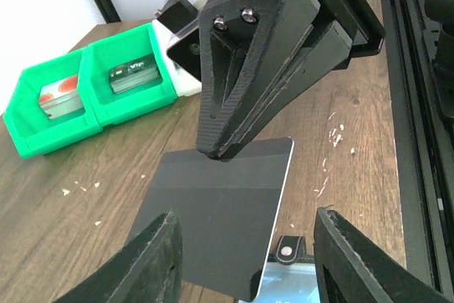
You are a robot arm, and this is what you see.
Q1. Scrolling through this picture from its lower end, which of the black card at (225, 201) or the bright blue credit card at (288, 289) do you come across first?
A1. the bright blue credit card

Q2. In a camera frame with z pointing forward, is the z-offset from the black card at (225, 201) to the bright blue credit card at (288, 289) positive or negative?
A2. positive

